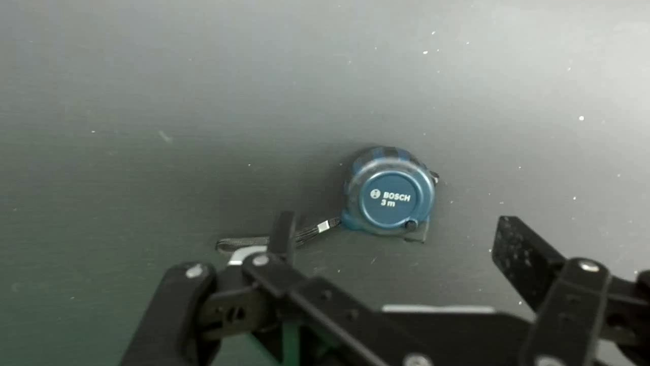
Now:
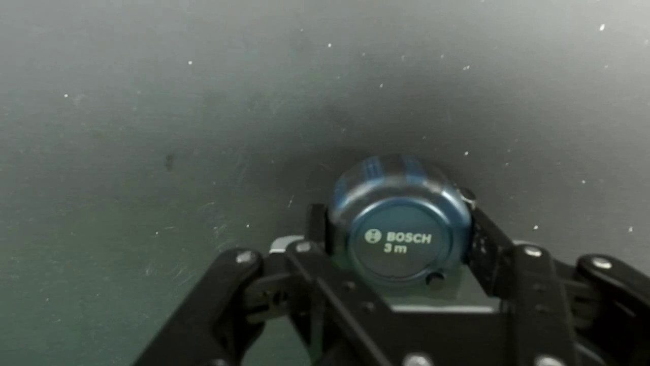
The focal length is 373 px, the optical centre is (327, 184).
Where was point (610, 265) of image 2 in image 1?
on the gripper
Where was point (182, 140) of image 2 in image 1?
[317, 208]
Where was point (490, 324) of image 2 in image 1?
on the gripper
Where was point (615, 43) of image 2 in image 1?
[583, 207]
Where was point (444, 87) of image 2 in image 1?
[489, 210]
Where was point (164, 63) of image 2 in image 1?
[325, 161]
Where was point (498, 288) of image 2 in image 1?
on the gripper
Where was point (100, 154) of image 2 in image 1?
[255, 205]
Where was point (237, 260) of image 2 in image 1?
on the gripper
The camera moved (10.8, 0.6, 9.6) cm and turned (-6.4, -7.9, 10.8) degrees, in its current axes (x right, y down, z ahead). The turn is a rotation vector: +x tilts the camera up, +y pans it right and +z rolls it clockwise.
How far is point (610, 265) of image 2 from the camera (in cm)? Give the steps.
In image 1: it moves with the camera, so can't triangulate
Depth: about 11.3 cm
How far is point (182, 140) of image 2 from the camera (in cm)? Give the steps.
In image 1: (317, 208)
Lens distortion: small
With the camera's turn undone = (317, 208) rotated by (6.4, 7.9, -10.8) degrees = (369, 163)
Parallax in x = 369 - 182 = 187 px
Pixels from centre = 369 - 327 = 42 px
Depth = (focal length * move right - pixels from centre * move ahead) / parallax = (373 * 10.8 - 42 * 9.6) / 187 = (4028.4 - 403.2) / 187 = 3625.2 / 187 = 19.4 cm
